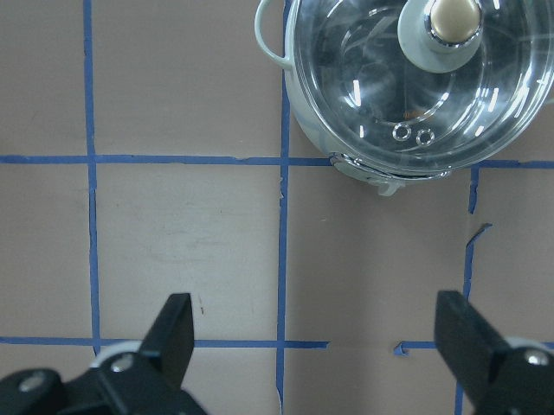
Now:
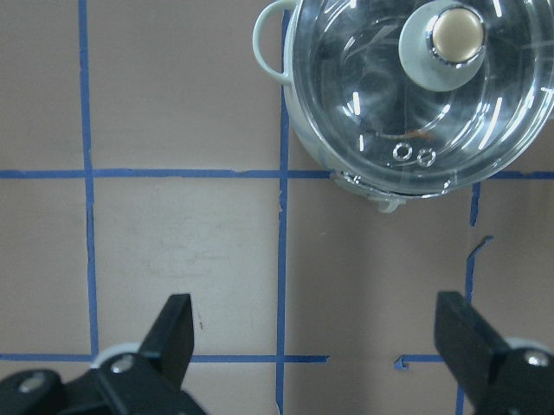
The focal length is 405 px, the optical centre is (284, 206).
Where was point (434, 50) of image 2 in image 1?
[433, 31]
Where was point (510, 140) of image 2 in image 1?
[509, 120]
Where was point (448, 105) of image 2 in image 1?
[447, 93]
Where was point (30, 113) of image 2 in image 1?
[35, 99]
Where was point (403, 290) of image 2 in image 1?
[402, 276]
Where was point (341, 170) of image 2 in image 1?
[341, 153]
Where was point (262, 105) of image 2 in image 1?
[264, 93]
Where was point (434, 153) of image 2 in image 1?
[434, 135]
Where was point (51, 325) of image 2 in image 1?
[53, 310]
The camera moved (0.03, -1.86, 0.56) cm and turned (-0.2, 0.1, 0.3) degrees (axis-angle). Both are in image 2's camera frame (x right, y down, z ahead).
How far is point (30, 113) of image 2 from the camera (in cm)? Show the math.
In image 1: (35, 99)
Lens distortion: small
Corrected for the turn = (35, 99) rotated by (0.2, -0.1, -0.3) degrees = (33, 99)
Disparity in y = 99 - 113 = -14 px
Pixels from centre = 99 - 206 = -107 px
Depth = (focal length * move down - pixels from centre * move ahead) / disparity = (405 * (-1.86) - (-107) * 0.56) / (-14) = (-753.3 - (-59.92)) / (-14) = -693.38 / (-14) = 49.5 cm
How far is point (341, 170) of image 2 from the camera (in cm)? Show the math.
In image 1: (341, 153)
Lens distortion: small
Corrected for the turn = (341, 153) rotated by (0.2, -0.1, -0.3) degrees = (340, 151)
Disparity in y = 151 - 170 = -19 px
Pixels from centre = 151 - 206 = -55 px
Depth = (focal length * move down - pixels from centre * move ahead) / disparity = (405 * (-1.86) - (-55) * 0.56) / (-19) = (-753.3 - (-30.8)) / (-19) = -722.5 / (-19) = 38.0 cm
